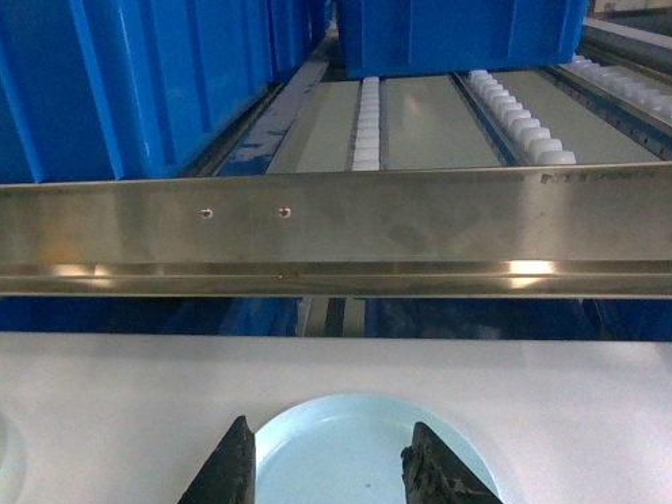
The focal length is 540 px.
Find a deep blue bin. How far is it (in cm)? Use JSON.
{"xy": [403, 26], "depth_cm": 73.7}
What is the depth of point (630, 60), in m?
0.732
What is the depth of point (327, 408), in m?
0.420
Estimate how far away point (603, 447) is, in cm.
38.3
